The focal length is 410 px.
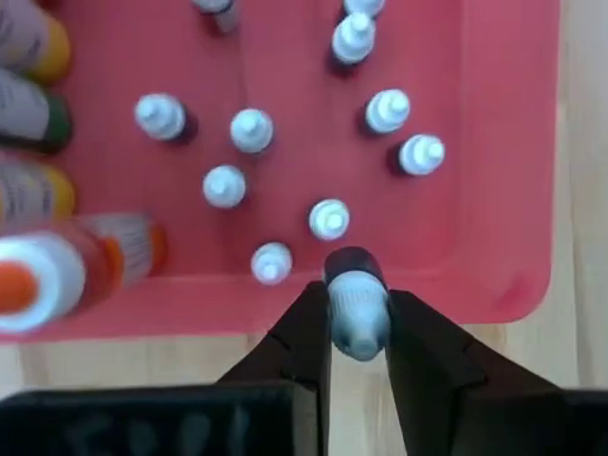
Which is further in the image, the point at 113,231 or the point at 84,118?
the point at 84,118

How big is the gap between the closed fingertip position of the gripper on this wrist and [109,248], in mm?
93

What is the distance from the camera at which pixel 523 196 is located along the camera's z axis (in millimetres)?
173

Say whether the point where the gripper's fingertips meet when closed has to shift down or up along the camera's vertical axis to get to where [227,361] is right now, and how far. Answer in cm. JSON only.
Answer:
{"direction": "down", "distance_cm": 5.2}

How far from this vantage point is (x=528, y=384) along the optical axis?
5.8 centimetres

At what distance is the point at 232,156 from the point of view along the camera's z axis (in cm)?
21.4

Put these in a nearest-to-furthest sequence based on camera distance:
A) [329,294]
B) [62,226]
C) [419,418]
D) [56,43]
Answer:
[419,418] < [329,294] < [62,226] < [56,43]

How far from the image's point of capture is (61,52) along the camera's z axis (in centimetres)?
19.7

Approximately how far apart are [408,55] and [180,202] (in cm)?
14.2

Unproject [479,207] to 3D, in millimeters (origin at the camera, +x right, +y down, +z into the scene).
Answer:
(94, -11, 214)

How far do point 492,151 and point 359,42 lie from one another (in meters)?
0.082

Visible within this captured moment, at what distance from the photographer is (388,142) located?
218mm

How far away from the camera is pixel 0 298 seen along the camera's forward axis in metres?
0.109

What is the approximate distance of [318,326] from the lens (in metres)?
0.078

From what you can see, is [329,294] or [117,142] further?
[117,142]

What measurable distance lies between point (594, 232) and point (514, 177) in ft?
0.306

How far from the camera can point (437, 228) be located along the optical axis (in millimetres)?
223

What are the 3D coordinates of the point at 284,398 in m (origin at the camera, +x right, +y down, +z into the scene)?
(-0.002, 0.015, 0.035)

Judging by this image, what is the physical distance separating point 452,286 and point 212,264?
0.129 meters

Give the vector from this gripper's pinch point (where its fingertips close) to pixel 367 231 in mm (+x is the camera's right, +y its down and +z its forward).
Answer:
(19, -18, 112)

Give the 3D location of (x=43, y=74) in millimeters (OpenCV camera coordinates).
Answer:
(-119, -71, 194)

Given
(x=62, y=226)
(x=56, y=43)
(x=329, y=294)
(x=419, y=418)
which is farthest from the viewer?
(x=56, y=43)

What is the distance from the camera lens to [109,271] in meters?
0.145

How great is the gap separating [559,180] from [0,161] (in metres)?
0.267

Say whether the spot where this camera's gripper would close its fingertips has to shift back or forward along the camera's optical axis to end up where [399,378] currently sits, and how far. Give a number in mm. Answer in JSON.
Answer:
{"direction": "back", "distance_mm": 23}

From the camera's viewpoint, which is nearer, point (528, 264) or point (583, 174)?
point (528, 264)

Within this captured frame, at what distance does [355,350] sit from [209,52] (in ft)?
0.579
